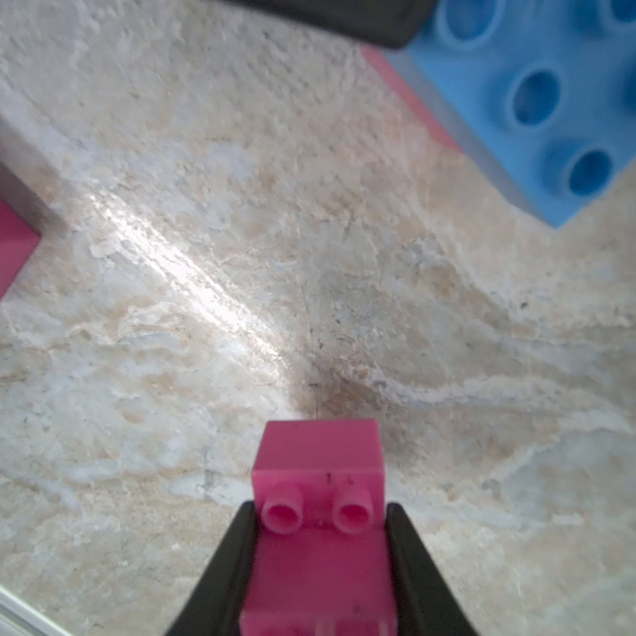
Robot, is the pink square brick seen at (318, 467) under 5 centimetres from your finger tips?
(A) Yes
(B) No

A

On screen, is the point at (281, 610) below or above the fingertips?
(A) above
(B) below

B

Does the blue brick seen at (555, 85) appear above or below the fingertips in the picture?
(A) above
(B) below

A

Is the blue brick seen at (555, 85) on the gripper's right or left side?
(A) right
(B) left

A

